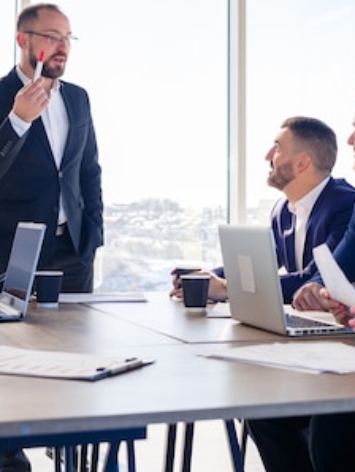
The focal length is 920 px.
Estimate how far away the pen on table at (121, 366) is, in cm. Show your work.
Endpoints: (99, 372), (151, 361)
Real size ≈ 8.7 cm
Size in pixels = sqrt((151 - 99)^2 + (372 - 361)^2) = 53 px
Distance = focal length * real size / size in pixels = 920 * 8.7 / 53 = 151.0 cm
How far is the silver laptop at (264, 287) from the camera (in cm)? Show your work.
Endpoints: (222, 224), (310, 335)
Real size ≈ 33.1 cm
Size in pixels = sqrt((310 - 222)^2 + (335 - 224)^2) = 142 px
Distance = focal length * real size / size in pixels = 920 * 33.1 / 142 = 214.5 cm
